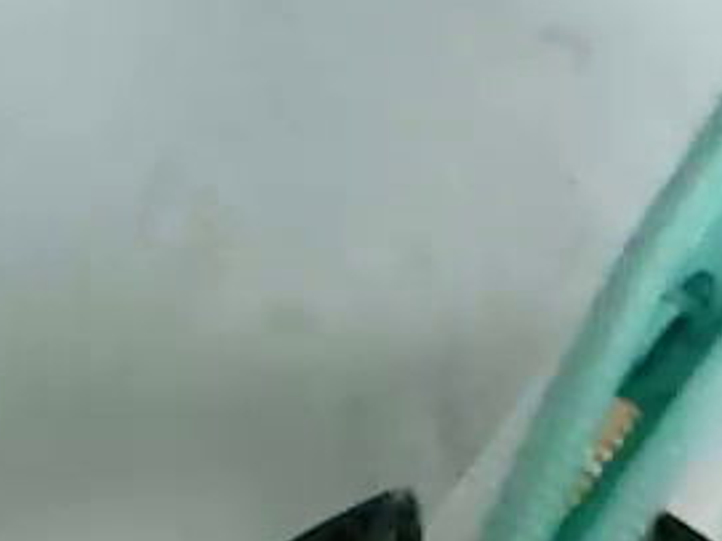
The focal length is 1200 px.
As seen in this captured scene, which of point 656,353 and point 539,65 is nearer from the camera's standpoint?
point 656,353

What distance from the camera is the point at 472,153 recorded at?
279 millimetres

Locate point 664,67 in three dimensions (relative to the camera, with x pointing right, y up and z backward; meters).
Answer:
(0.070, 0.047, -0.273)

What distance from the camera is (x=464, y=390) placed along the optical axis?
274mm

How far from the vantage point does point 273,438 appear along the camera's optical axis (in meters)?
0.281

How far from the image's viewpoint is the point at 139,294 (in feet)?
0.948

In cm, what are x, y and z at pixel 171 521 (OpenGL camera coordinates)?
(-4.4, -5.8, -28.3)

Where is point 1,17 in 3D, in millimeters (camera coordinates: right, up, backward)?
(-84, 59, -300)

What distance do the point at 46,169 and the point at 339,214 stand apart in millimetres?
70

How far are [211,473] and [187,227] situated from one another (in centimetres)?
5.7

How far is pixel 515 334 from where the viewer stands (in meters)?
0.273

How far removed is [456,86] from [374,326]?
2.32 inches

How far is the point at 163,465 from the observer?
11.20 inches

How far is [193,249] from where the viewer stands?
288 mm

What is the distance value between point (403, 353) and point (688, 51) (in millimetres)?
95

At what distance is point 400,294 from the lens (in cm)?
27.9

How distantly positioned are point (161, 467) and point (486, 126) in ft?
0.359

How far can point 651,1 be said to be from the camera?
275 mm

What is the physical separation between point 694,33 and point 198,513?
159 millimetres

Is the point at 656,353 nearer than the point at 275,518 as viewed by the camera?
Yes
